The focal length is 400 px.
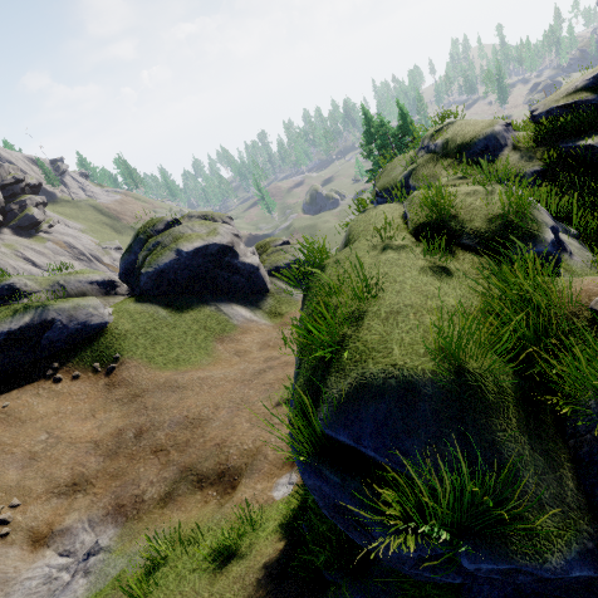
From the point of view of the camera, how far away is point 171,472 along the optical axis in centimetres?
1060

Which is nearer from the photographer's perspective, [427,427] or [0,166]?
[427,427]

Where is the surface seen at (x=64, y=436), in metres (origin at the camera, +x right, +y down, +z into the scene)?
(-6.93, 4.13, 12.99)

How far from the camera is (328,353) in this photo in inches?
180

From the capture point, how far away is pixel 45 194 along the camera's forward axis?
80.0 metres

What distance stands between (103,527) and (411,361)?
954cm

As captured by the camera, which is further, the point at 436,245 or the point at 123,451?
the point at 123,451

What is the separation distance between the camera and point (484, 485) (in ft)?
11.4

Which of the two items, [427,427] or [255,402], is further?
[255,402]

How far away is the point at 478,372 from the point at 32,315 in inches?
636

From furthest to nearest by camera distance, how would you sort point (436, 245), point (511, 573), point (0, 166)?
1. point (0, 166)
2. point (436, 245)
3. point (511, 573)

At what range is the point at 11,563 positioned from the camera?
9693mm

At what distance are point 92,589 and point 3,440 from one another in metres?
6.64

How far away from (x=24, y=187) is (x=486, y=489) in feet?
247

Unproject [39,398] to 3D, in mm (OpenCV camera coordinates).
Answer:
(-8520, 3319, 14461)

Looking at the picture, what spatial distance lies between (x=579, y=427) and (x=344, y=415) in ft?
7.34

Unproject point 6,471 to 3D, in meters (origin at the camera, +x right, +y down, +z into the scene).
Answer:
(-7.70, 4.61, 11.73)

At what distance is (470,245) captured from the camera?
668 centimetres

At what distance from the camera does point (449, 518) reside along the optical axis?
11.1 ft

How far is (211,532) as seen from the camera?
308 inches

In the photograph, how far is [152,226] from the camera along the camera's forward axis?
2082cm

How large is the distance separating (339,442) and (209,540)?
4887 mm

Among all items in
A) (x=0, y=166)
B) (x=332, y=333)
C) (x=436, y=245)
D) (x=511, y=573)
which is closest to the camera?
(x=511, y=573)
